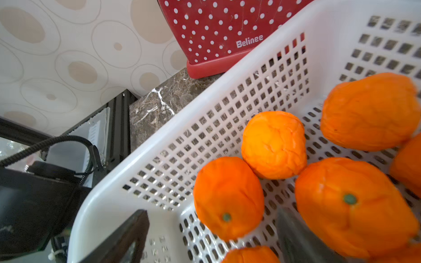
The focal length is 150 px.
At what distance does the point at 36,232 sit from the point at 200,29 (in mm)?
315

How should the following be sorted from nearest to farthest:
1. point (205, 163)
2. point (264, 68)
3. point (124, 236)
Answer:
1. point (124, 236)
2. point (264, 68)
3. point (205, 163)

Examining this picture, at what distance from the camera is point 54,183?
0.568 ft

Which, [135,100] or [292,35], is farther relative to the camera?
[135,100]

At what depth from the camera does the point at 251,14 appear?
21.4 centimetres

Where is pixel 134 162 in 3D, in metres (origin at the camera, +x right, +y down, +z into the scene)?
(-0.073, 0.028, 0.147)

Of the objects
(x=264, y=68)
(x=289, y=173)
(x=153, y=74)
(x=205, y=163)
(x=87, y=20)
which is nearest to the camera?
(x=289, y=173)

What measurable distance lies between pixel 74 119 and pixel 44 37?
0.721 feet

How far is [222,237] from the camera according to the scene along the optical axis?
0.126m

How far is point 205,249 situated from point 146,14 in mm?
435

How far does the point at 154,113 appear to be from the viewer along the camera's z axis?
0.344m

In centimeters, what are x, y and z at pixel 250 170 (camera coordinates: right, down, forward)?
(3.9, 3.5, 14.3)

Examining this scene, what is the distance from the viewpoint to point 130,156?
150 mm

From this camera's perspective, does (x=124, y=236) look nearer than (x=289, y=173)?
Yes

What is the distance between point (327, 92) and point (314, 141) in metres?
0.068

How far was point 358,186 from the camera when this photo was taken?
0.099 m

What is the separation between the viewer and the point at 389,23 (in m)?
0.129

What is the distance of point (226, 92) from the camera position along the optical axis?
0.148 metres

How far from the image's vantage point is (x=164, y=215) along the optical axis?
193 millimetres

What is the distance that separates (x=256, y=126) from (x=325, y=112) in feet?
0.244

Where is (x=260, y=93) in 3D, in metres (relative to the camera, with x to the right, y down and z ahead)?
(0.055, -0.039, 0.165)

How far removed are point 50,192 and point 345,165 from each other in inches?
11.41
